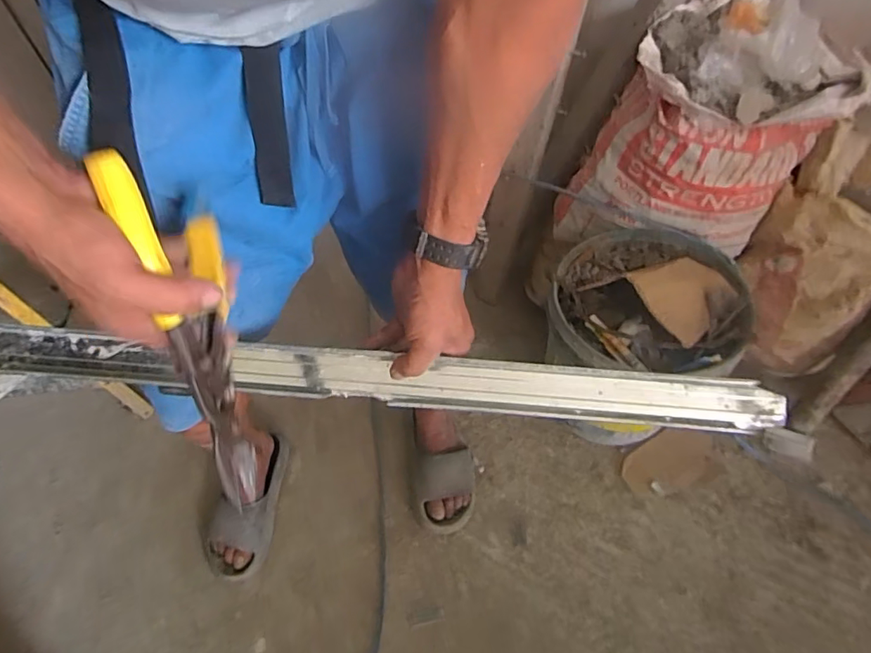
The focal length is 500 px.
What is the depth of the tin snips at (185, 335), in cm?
36.9
